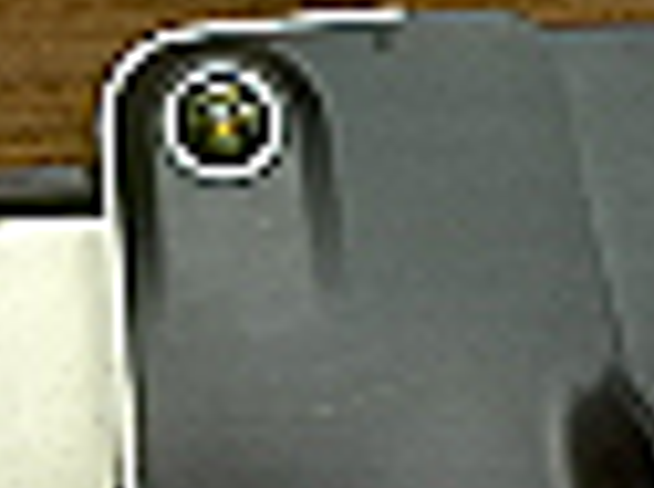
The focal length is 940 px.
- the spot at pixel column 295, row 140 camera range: 45 cm
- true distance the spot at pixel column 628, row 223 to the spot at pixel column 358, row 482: 20 cm
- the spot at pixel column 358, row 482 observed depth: 42 cm
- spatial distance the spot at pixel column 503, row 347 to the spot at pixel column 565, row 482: 7 cm
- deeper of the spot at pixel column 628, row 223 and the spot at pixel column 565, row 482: the spot at pixel column 628, row 223
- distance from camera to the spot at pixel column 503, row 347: 44 cm
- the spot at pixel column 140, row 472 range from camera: 42 cm
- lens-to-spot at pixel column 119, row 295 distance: 43 cm
